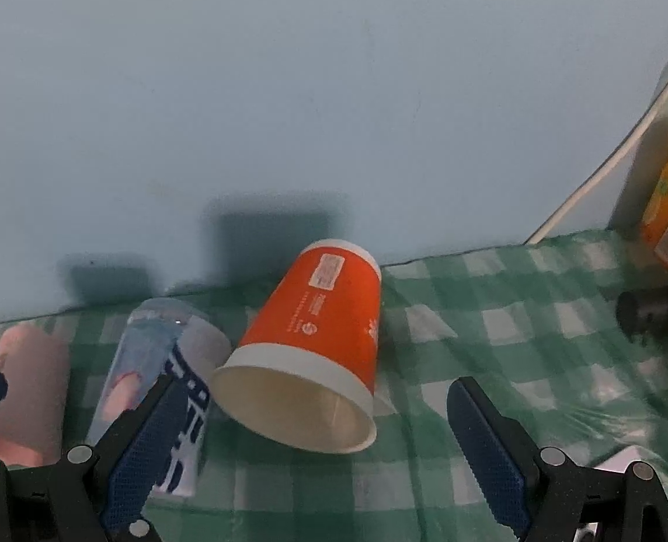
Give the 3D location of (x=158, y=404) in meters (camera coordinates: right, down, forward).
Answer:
(-0.048, 0.037, 0.086)

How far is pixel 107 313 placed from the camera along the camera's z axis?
27.3cm

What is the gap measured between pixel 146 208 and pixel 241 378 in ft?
0.441

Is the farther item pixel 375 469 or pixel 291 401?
pixel 291 401

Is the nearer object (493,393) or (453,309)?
(493,393)

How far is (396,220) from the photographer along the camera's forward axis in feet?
0.836

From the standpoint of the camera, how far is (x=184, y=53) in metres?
0.152

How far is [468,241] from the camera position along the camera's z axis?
0.907 ft

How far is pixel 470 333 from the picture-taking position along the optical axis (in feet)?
0.752

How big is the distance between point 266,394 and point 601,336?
0.236 metres

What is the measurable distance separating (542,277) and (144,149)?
0.295 meters

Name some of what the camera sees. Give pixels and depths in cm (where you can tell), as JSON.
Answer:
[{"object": "light blue wall", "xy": [275, 83], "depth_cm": 17.3}, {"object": "white cable", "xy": [618, 153]}, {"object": "plastic cup", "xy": [163, 361], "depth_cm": 16.8}, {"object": "orange paper cup", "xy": [315, 339], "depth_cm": 15.5}]

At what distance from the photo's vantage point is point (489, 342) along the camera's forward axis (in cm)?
22.3

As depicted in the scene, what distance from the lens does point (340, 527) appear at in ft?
0.523

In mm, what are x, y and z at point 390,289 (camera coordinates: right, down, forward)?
(41, 13, 261)

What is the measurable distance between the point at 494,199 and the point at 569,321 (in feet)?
0.347

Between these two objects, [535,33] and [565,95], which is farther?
[565,95]

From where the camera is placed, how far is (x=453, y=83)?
0.588 feet
